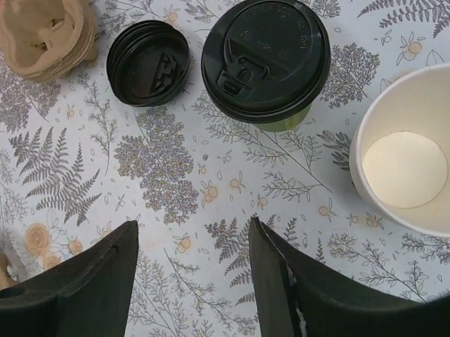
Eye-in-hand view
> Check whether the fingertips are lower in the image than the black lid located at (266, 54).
yes
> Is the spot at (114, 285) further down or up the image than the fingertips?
down
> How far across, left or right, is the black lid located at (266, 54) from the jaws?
right by 1.9 in
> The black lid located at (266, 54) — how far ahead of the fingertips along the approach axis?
approx. 5.3 in
